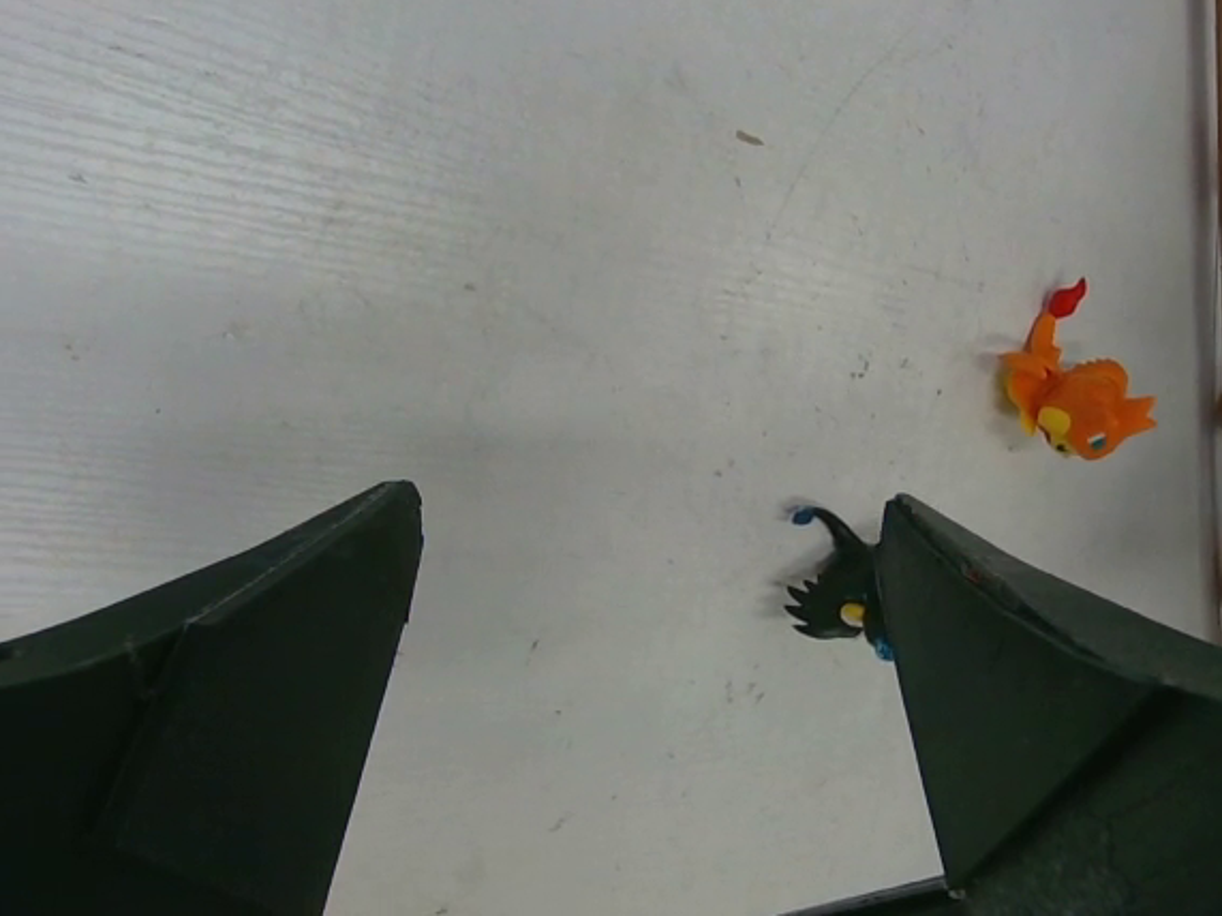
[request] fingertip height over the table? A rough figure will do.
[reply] 153 millimeters
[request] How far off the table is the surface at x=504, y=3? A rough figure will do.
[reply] 0 millimeters
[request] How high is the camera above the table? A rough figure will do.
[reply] 281 millimeters
